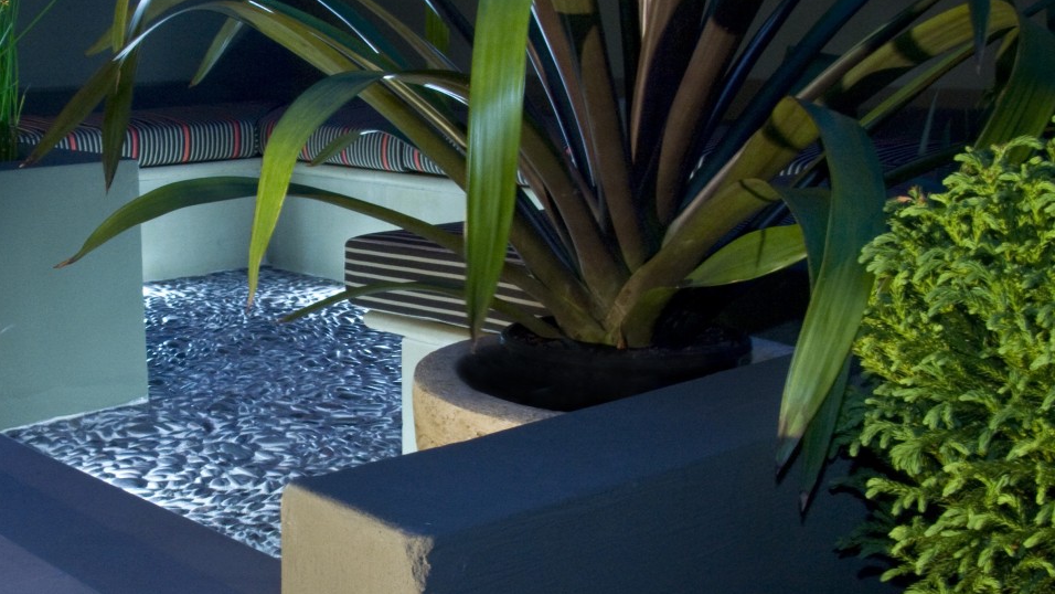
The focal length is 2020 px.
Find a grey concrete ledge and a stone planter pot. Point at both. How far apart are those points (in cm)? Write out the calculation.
Grey concrete ledge: at (571, 542), depth ≈ 229.5 cm
Stone planter pot: at (480, 407), depth ≈ 263.7 cm
Gap in the image plane ≈ 14.7 cm
Depth gap = 263.7 - 229.5 = 34.2 cm
Distance = sqrt(gap in the image plane^2 + depth gap^2) = sqrt(14.7^2 + 34.2^2) = 37.2 cm
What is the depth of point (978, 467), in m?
2.28
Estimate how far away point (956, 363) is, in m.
2.30
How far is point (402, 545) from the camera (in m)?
2.20
